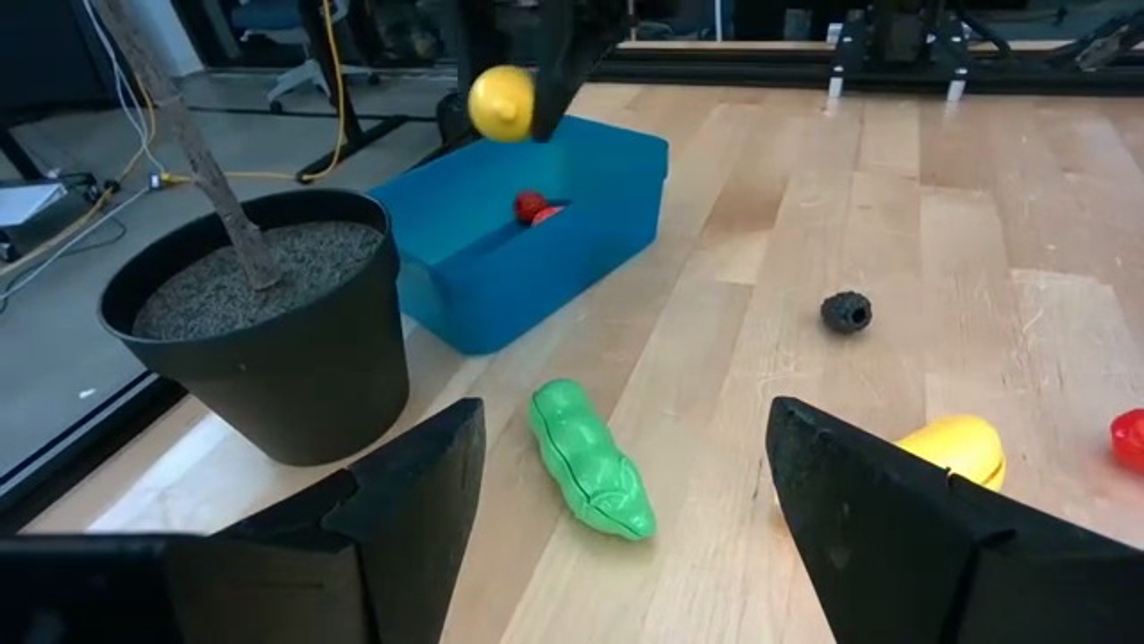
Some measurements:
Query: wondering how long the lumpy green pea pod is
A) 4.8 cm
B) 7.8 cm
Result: B) 7.8 cm
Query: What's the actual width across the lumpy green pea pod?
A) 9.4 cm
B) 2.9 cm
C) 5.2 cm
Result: B) 2.9 cm
